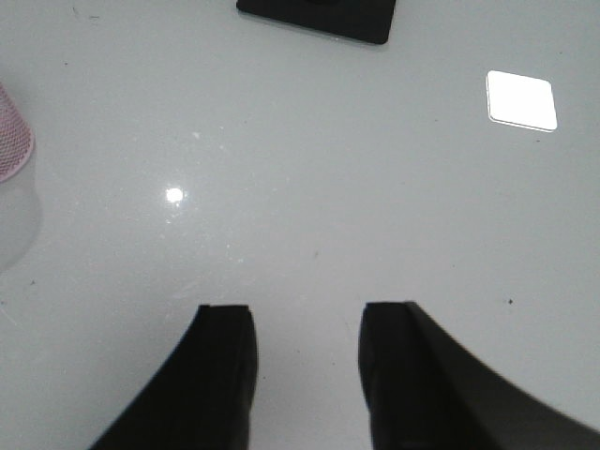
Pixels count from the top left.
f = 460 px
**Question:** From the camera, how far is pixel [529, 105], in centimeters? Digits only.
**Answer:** 46.0

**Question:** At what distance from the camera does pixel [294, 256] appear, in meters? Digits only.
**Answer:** 0.351

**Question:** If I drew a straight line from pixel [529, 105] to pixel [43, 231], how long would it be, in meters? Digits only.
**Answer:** 0.449

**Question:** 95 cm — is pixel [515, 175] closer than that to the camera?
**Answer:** Yes.

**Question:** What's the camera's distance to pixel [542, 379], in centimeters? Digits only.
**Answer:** 32.3

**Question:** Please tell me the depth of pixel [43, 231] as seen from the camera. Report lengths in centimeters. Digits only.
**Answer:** 34.2

